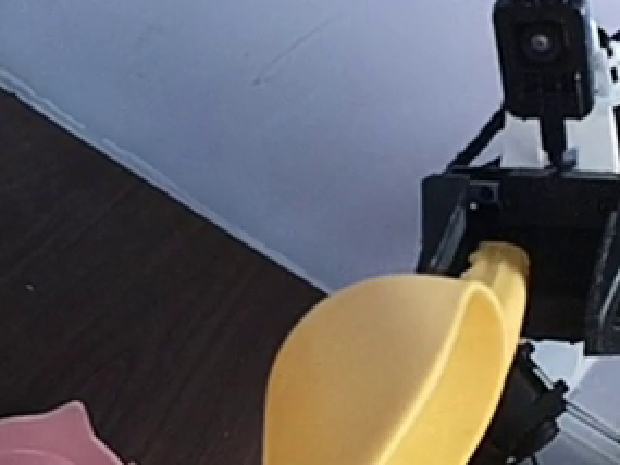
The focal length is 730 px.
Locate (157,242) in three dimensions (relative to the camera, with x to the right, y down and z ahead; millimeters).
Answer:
(-160, 11, 757)

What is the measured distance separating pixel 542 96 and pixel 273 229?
2.054 feet

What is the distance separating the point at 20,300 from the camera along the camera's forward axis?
0.600m

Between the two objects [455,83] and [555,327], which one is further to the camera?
[455,83]

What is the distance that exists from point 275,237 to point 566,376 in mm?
405

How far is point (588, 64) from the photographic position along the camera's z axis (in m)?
0.254

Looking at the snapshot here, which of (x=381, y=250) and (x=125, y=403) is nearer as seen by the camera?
(x=125, y=403)

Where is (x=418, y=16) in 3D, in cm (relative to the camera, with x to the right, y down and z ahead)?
(11.4, -22.3, 73.0)

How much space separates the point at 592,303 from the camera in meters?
0.220

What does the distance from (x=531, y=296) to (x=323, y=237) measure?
1.906 feet

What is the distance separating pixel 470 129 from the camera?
76.6cm

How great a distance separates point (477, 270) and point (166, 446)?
14.78 inches

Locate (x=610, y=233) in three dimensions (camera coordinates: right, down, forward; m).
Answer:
(0.103, 0.001, 0.238)

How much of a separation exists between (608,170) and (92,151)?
67.1 cm

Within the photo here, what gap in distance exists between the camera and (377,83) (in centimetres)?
77.3

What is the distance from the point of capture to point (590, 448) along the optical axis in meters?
0.831

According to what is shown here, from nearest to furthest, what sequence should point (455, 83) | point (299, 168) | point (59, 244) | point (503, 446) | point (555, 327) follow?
point (555, 327) < point (503, 446) < point (59, 244) < point (455, 83) < point (299, 168)

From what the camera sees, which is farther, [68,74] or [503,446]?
[68,74]

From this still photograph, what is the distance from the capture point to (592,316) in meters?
0.218

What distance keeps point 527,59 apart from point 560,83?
1.5 centimetres

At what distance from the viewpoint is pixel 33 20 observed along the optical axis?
0.853m

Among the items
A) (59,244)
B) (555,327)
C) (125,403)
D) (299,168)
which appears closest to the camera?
(555,327)

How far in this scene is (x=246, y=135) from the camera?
839 millimetres
